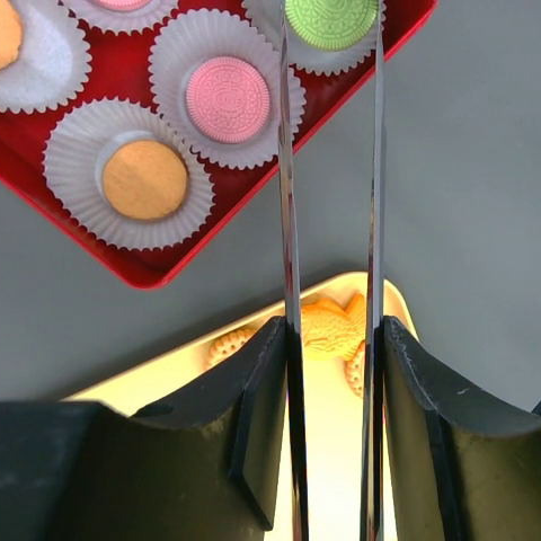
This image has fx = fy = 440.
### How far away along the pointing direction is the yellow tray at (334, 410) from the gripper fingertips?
37 millimetres

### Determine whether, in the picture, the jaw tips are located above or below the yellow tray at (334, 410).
above

